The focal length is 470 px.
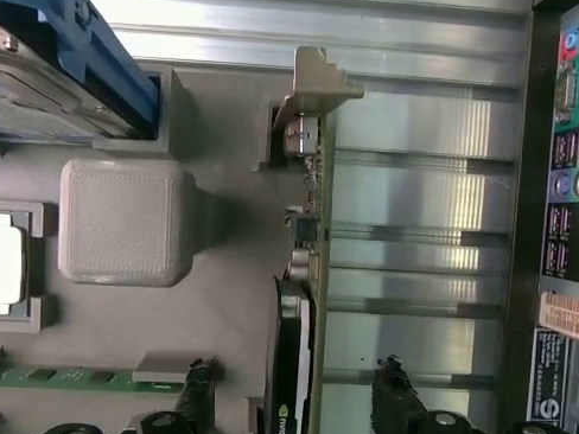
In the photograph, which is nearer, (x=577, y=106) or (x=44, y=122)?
(x=44, y=122)

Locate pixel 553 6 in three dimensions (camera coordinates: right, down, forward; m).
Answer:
(0.130, -0.104, 0.237)

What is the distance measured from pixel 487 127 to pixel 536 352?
12.1 cm

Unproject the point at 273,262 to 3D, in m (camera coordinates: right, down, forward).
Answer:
(-0.009, 0.024, 0.246)

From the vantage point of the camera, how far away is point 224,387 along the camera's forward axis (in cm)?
24.4

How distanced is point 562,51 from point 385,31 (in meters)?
0.088

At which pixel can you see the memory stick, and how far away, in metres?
(38, 376), 0.221 metres

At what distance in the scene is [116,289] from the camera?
9.44 inches

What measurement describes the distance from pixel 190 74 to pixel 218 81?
1.5cm

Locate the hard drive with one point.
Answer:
(2, 76)

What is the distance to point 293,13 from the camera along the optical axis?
25.0 centimetres

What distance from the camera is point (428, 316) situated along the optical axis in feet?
0.836

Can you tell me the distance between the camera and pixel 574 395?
23.5 centimetres

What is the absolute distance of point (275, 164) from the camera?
0.235 meters

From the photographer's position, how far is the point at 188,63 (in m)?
0.248

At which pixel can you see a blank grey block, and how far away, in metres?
(125, 222), 0.102 metres

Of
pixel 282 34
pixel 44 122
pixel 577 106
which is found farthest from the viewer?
pixel 282 34

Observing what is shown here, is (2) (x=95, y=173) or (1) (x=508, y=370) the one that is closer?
(2) (x=95, y=173)

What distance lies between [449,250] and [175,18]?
0.629 ft

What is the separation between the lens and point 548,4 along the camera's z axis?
23.6cm
